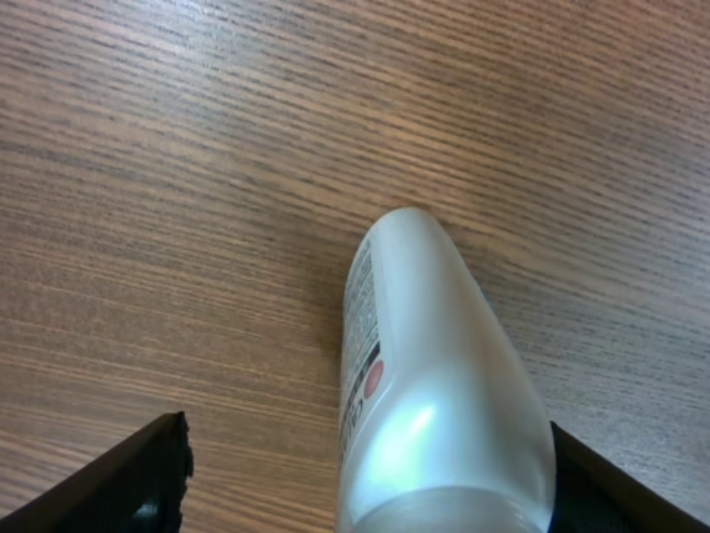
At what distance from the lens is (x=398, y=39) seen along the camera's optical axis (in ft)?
0.44

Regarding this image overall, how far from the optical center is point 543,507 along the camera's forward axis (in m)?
0.07

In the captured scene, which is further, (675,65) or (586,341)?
(586,341)

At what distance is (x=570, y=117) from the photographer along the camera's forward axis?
13.9 centimetres

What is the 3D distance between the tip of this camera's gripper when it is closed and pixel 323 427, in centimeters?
9.3

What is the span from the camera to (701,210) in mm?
149

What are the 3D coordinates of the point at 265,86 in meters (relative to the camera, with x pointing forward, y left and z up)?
(0.138, 0.026, 0.052)

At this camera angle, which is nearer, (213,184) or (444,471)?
(444,471)

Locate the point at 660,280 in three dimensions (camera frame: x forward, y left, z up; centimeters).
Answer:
(15.8, -10.1, -0.5)

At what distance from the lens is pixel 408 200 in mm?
150

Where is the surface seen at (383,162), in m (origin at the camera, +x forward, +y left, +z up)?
(0.146, -0.009, 0.032)

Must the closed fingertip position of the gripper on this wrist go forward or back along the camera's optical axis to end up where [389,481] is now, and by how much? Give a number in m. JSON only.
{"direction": "back", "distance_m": 0.029}

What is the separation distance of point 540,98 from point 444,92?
28mm

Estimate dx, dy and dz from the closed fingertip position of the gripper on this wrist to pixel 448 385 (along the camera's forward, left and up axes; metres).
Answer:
(-0.026, -0.014, 0.017)

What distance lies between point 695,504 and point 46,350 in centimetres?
26.2

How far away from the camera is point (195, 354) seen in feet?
0.57

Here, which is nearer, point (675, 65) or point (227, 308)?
point (675, 65)

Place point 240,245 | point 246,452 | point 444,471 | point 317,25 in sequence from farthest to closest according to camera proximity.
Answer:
point 246,452
point 240,245
point 317,25
point 444,471

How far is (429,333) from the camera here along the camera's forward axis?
0.08 m

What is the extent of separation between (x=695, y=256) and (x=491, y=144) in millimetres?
79

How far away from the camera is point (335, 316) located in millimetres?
165

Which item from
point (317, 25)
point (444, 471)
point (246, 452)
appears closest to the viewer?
point (444, 471)

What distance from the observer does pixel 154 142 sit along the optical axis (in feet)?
0.47

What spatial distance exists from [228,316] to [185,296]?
0.62 inches

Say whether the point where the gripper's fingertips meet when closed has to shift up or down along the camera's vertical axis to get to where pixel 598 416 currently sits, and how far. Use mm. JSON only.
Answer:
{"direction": "down", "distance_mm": 23}

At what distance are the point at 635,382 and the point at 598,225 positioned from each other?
6.5 centimetres

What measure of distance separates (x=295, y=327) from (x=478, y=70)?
0.329ft
